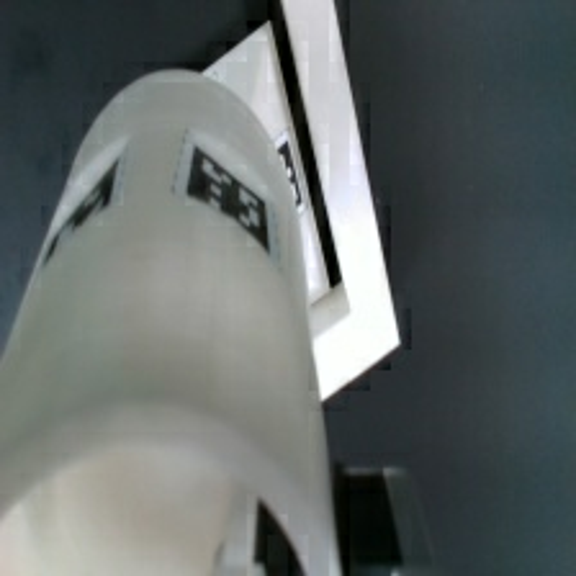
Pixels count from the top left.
Is it point column 507, row 266 or point column 268, row 29 that's closer to the camera? -> point column 268, row 29
Find the distance between point column 477, row 520 and the camera. -> 0.265 m
Determine the distance from point column 268, row 29 to point column 559, row 88. -> 0.158 m
Tell me how far into the scene point column 559, row 88 sits, measured from the camera. -> 0.220 m
How far from the camera would you say point column 309, row 178 is? -> 0.214 m
From where this photo was taken, how far away is point column 495, row 212? -> 0.230 m
